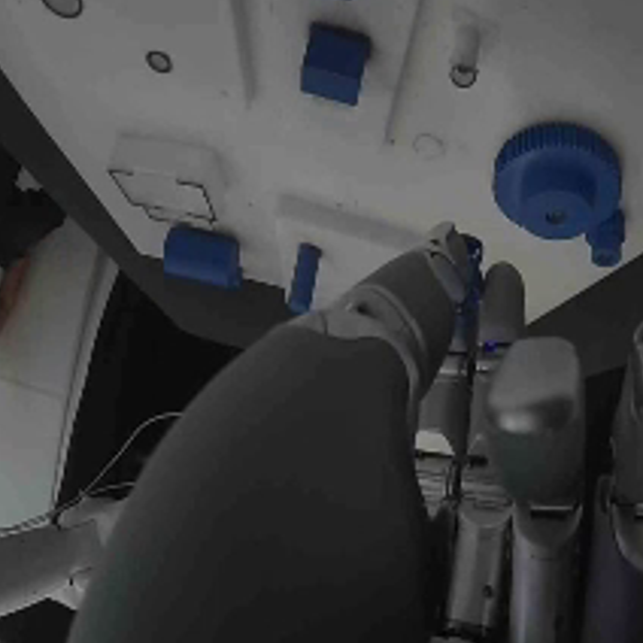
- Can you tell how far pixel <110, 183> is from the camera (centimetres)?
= 30.2
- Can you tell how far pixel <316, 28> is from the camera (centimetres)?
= 14.1
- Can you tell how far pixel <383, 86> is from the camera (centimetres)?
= 15.9
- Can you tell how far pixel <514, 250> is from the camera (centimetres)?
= 24.3
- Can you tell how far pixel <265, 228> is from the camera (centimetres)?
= 31.5
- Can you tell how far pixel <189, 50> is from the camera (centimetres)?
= 16.4
